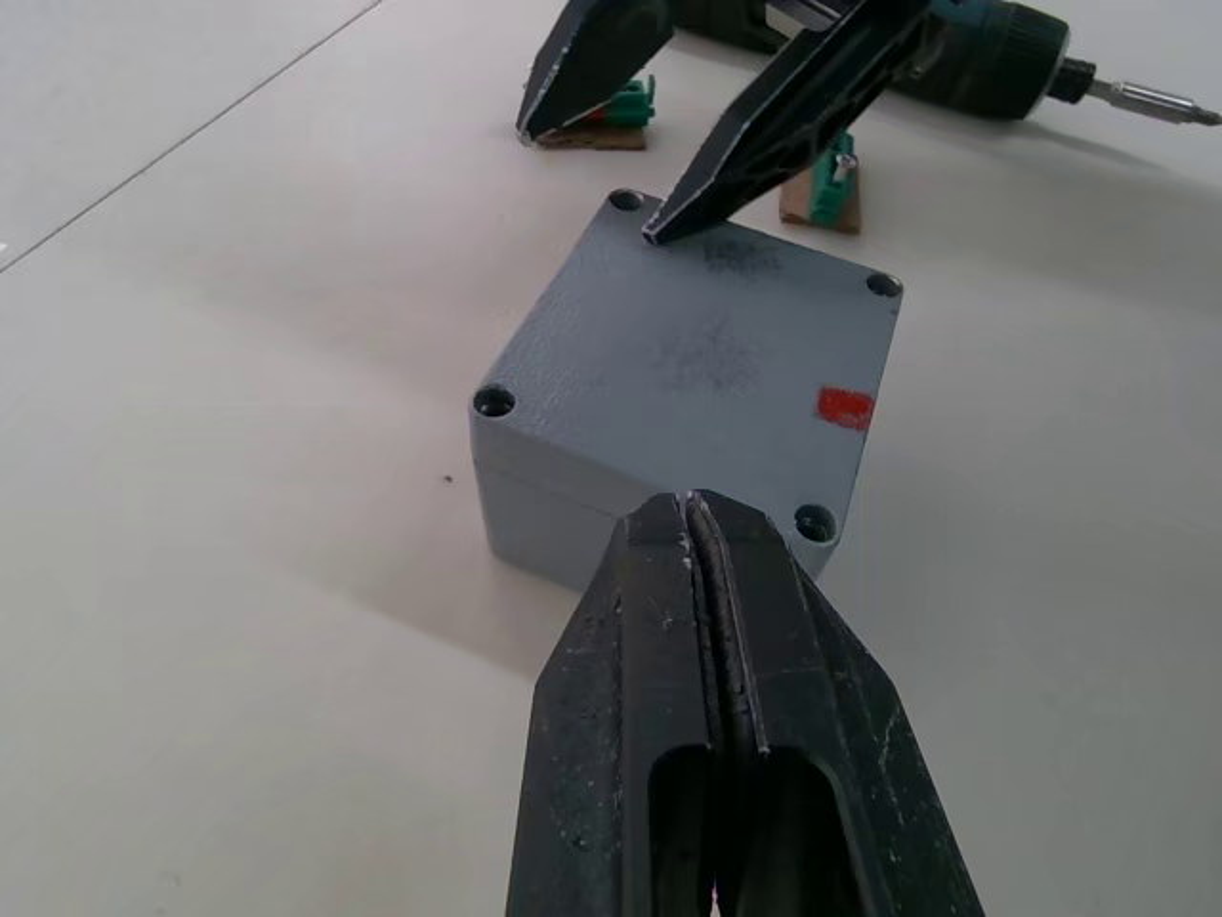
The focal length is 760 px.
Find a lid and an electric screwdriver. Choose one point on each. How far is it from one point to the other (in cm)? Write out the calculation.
Lid: at (718, 352), depth ≈ 14.8 cm
Electric screwdriver: at (972, 50), depth ≈ 29.3 cm
Offset in the image plane ≈ 18.4 cm
Depth offset = 29.3 − 14.8 = 14.5 cm
Distance = √(offset in the image plane² + depth offset²) = √(18.4² + 14.5²) = 23.4 cm
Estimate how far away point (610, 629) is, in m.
0.07
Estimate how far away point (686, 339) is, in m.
0.15
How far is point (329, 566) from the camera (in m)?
0.18
